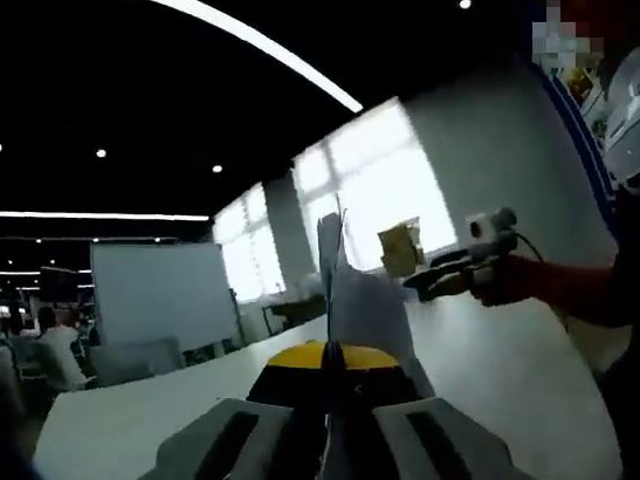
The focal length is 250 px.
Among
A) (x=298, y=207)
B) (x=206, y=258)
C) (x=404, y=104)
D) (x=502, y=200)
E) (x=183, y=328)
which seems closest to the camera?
(x=183, y=328)

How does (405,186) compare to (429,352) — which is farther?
(405,186)

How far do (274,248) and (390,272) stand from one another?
2.261 metres

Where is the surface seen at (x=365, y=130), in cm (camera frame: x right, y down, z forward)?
(54.2, -130.5, 271.7)

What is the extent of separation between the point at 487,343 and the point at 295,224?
3.073 m

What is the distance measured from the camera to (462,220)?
6.917 ft

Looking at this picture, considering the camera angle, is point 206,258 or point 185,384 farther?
point 206,258

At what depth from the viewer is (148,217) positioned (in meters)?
3.427

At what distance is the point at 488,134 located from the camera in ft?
6.102

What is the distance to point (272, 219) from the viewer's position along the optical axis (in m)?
3.647

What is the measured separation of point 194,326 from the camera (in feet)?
3.949

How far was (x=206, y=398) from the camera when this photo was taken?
496 mm

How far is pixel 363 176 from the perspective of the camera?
2751 millimetres

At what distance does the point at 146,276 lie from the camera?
1.035 m

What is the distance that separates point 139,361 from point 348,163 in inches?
110.27

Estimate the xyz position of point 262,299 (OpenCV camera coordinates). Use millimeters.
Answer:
(-889, 919, 3690)

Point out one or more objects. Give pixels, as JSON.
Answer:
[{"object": "paper", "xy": [341, 286]}, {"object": "table", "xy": [164, 416]}, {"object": "person", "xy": [633, 240]}]

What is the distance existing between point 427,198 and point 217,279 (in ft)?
6.749
